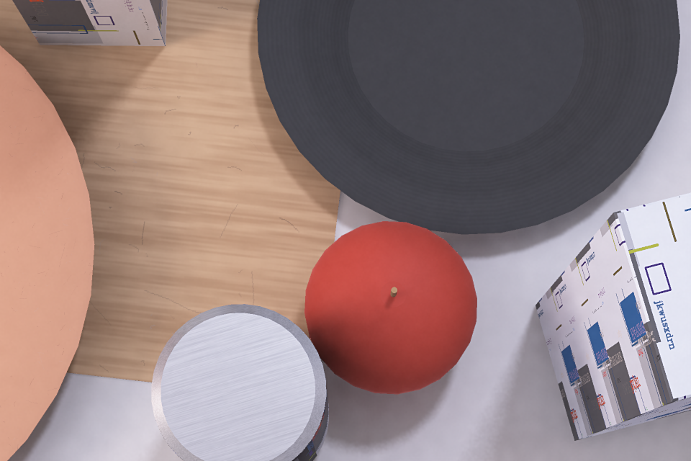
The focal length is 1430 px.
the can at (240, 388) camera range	53.5 centimetres
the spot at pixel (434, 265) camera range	60.3 centimetres
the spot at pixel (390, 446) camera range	65.2 centimetres
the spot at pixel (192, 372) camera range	53.6 centimetres
